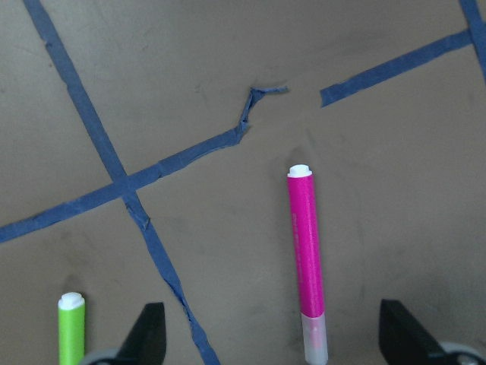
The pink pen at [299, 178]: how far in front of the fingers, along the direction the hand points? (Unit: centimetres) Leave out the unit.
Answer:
6.0
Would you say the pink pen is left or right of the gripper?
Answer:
right
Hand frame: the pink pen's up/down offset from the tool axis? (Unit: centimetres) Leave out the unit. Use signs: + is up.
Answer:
+5.6
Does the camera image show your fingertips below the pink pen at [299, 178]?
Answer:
yes
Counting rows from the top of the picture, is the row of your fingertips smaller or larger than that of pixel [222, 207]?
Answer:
larger
